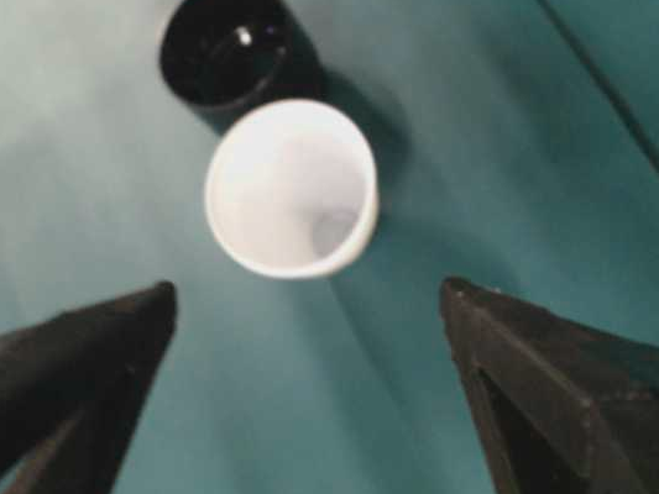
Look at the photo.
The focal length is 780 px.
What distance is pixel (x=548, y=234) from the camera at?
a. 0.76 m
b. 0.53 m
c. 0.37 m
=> c.
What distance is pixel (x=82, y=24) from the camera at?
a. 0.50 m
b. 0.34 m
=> a.
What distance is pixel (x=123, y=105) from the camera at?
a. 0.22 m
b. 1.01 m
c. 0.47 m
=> c.
